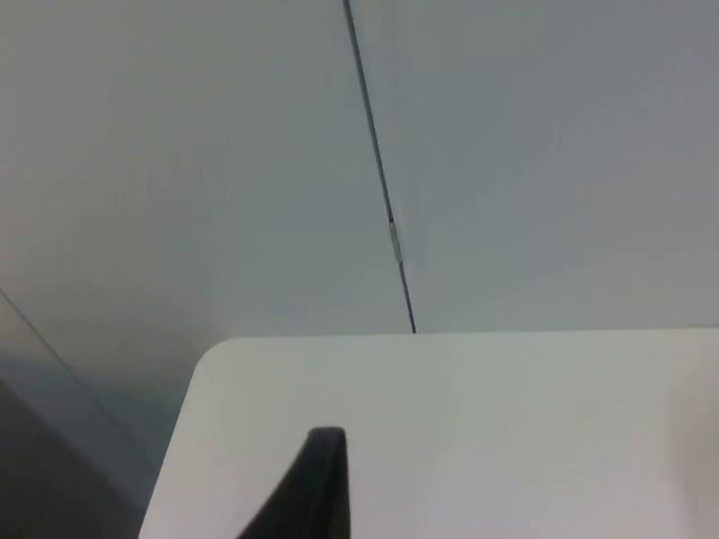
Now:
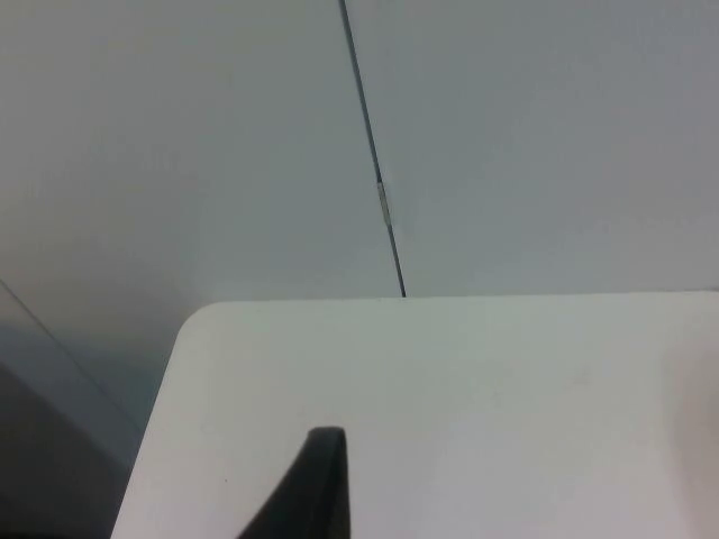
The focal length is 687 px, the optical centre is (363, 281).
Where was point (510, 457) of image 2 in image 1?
[521, 488]
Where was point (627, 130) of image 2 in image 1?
[626, 170]
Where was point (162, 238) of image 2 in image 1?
[181, 277]
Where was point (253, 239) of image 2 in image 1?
[268, 277]
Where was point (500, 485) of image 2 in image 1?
[512, 516]
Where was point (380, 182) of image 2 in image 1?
[391, 222]
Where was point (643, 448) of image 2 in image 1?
[651, 478]
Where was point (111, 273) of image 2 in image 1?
[131, 311]
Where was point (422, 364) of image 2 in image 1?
[434, 397]
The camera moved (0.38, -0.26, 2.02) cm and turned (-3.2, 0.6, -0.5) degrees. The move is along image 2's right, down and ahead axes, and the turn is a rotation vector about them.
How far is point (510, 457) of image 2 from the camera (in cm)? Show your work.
In image 1: (521, 488)
Lens distortion: small
Corrected for the turn = (521, 488) rotated by (3.2, -0.6, 0.5) degrees = (510, 448)
Shift in y = 448 - 457 = -9 px, too small to triangulate
Depth by eye ~ 51.7 cm
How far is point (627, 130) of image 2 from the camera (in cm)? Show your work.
In image 1: (626, 170)
Lens distortion: small
Corrected for the turn = (626, 170) rotated by (3.2, -0.6, 0.5) degrees = (622, 133)
Shift in x = 622 - 627 = -5 px, too small to triangulate
Depth by eye ~ 46.4 cm
